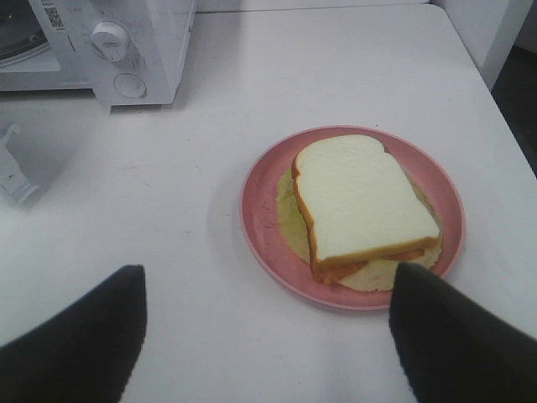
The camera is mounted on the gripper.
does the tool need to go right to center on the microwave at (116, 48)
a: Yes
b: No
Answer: b
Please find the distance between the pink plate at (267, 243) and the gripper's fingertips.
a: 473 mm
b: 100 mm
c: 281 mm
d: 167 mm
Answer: c
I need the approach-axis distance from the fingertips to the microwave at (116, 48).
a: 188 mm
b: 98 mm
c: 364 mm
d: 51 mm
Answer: c
